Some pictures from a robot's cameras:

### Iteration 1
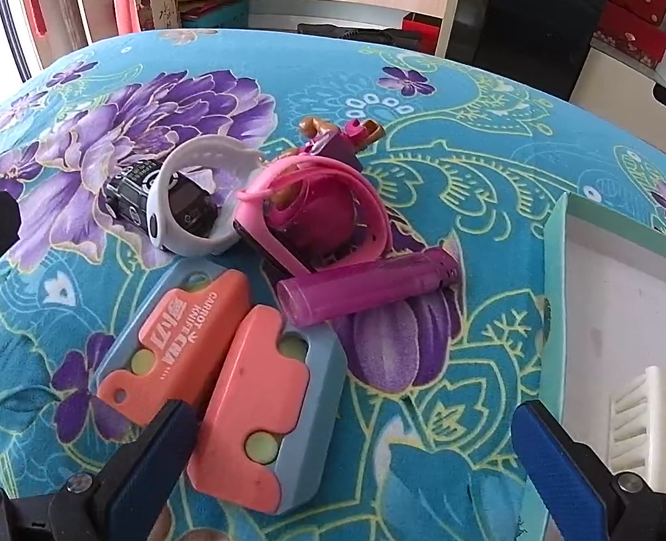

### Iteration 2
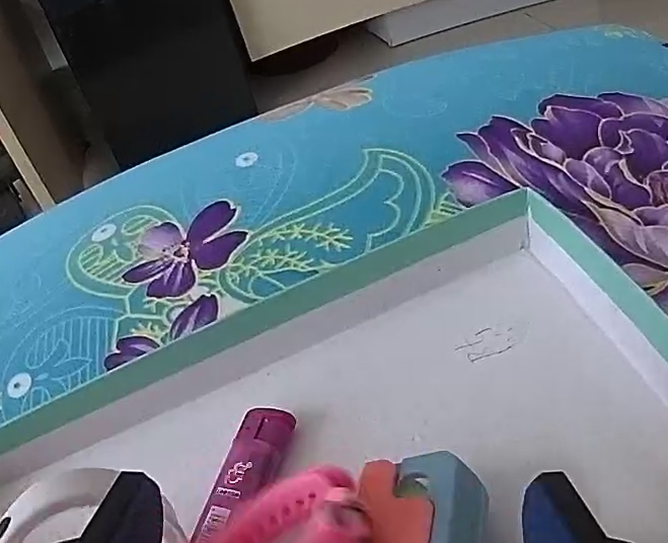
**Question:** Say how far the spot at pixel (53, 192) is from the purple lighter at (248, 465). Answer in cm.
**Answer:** 92

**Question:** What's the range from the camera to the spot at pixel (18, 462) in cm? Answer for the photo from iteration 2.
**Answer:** 23

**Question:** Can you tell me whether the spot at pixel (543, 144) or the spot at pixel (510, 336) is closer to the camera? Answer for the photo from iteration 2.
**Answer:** spot at pixel (510, 336)

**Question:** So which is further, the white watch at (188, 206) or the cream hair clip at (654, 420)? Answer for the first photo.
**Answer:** white watch

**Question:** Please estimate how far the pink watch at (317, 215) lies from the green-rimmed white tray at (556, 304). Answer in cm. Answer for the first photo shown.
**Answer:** 10

